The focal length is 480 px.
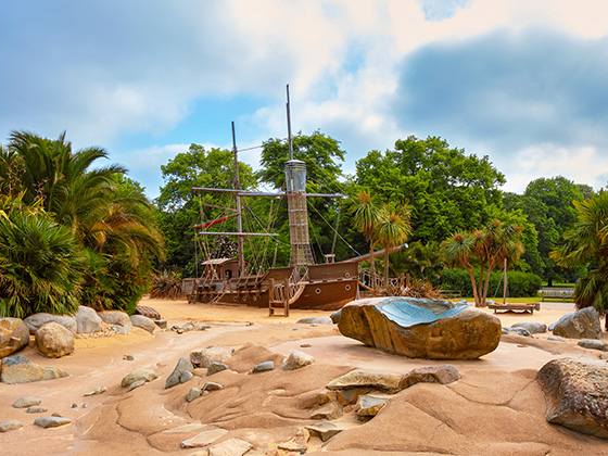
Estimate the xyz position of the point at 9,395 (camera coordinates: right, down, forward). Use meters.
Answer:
(-4.16, 2.38, 6.95)

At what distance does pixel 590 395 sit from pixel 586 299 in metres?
9.99

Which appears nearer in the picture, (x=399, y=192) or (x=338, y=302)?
(x=338, y=302)

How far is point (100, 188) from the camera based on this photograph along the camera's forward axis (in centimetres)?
1487

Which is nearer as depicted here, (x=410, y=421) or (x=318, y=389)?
(x=410, y=421)

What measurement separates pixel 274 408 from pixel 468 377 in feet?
7.03

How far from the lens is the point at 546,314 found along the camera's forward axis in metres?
18.7

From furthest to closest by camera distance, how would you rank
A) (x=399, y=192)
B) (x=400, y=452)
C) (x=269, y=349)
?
(x=399, y=192) > (x=269, y=349) > (x=400, y=452)

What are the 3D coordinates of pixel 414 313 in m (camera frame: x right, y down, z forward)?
(1.71, 1.32, 7.28)

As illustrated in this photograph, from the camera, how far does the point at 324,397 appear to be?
5.09 metres

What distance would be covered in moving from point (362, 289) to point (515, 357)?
23071 millimetres

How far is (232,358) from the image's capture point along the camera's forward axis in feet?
24.6

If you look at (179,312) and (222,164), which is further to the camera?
(222,164)

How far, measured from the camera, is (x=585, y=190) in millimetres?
65832

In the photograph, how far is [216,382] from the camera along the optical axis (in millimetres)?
6413

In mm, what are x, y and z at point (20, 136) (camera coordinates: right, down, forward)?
(-8140, -2638, 14103)

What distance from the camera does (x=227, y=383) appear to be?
20.7 feet

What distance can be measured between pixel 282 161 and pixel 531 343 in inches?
1194

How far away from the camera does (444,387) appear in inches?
185

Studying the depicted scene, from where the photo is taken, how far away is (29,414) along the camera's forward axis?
20.1 feet

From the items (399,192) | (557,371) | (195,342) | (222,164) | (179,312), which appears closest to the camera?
(557,371)

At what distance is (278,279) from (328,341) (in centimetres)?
1589

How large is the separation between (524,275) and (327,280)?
638 inches
